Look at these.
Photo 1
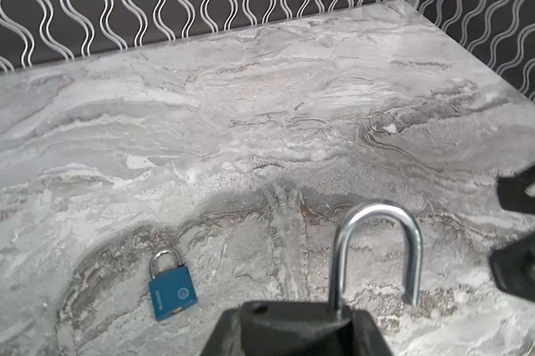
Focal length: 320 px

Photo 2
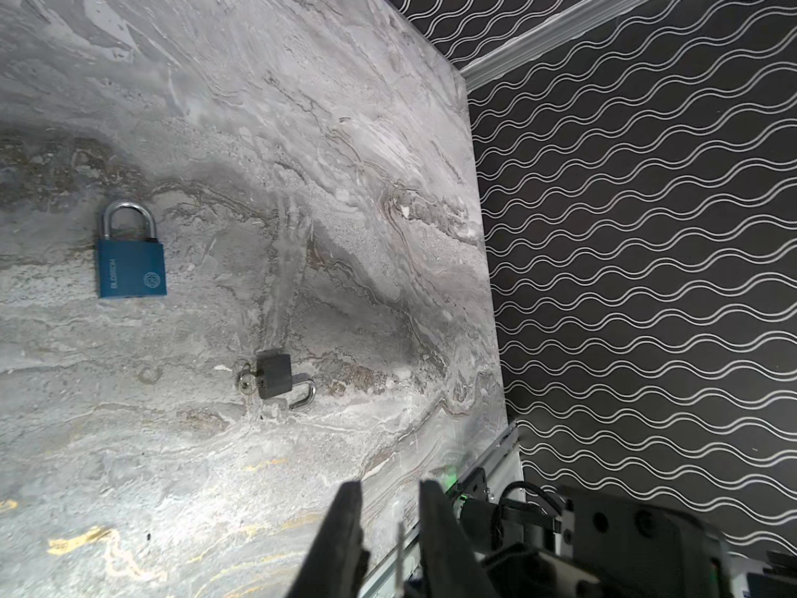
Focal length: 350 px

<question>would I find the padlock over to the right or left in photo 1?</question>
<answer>left</answer>
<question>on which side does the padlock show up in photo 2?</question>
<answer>left</answer>
